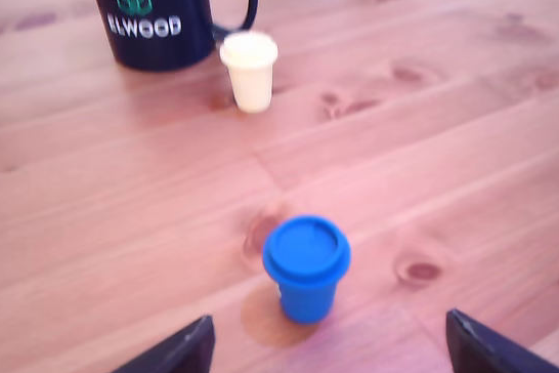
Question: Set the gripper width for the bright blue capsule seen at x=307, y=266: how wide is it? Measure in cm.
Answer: about 3 cm

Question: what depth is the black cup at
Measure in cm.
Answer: about 32 cm

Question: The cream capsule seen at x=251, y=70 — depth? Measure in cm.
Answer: about 29 cm

